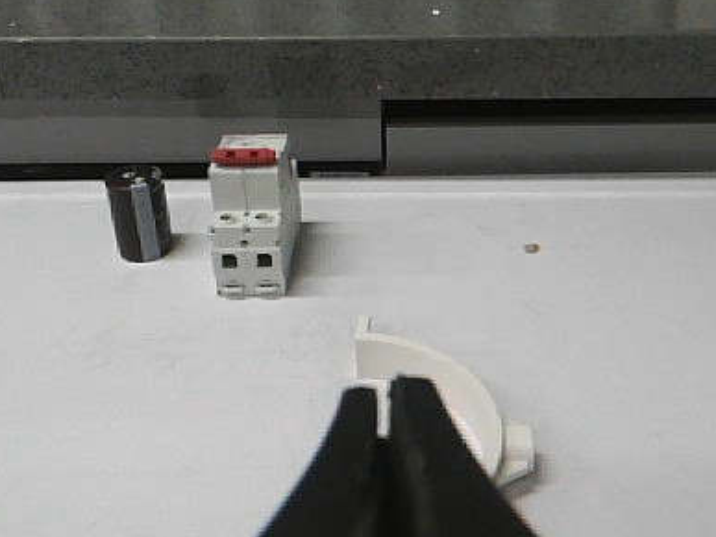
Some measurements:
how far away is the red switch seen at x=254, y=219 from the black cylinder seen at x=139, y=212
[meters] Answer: ~0.074 m
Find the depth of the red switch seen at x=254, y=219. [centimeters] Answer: ~44.9 cm
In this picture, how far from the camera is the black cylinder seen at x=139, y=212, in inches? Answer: ~19.0 in
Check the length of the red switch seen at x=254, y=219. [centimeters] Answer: ~8.3 cm
